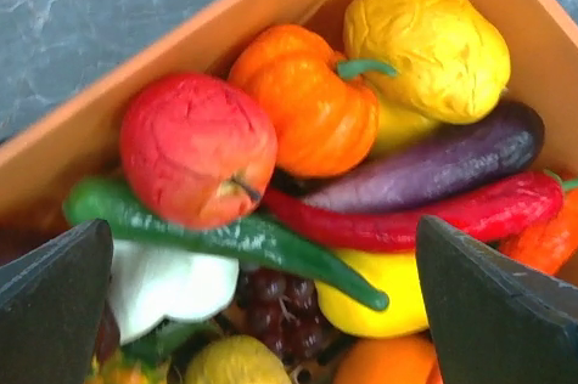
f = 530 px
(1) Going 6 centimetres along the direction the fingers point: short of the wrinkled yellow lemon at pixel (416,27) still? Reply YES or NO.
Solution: YES
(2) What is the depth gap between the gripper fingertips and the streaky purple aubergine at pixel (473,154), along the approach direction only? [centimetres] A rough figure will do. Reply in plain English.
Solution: Something like 9 centimetres.
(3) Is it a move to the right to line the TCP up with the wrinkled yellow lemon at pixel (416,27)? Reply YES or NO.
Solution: YES
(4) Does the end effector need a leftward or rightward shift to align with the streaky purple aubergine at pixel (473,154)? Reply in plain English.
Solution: The answer is right.
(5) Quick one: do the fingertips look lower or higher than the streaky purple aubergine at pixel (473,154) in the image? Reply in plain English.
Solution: The fingertips are lower in the image.
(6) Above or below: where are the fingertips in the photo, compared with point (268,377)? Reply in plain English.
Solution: The fingertips appear above point (268,377) in the photo.
